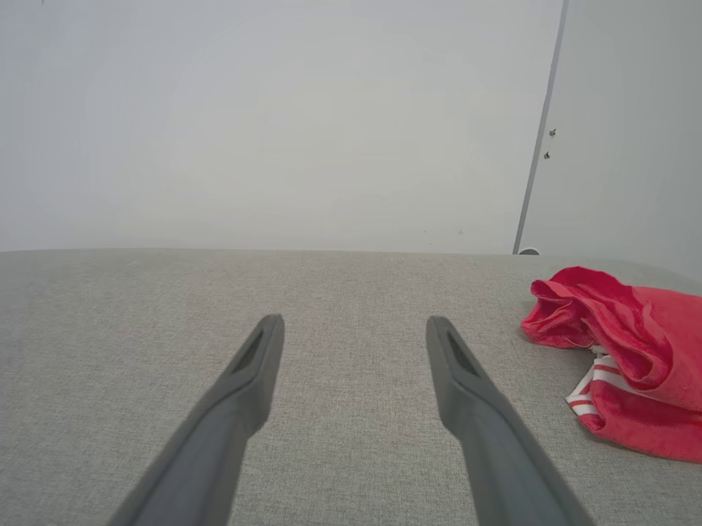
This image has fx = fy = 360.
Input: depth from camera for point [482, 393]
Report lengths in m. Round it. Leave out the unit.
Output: 0.08
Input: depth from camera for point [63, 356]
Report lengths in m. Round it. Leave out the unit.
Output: 0.30
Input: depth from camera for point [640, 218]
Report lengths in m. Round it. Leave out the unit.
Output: 0.72
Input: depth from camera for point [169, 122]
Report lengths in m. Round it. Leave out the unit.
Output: 0.61
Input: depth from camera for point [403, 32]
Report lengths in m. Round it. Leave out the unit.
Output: 0.54
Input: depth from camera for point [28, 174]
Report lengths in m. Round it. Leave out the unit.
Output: 0.65
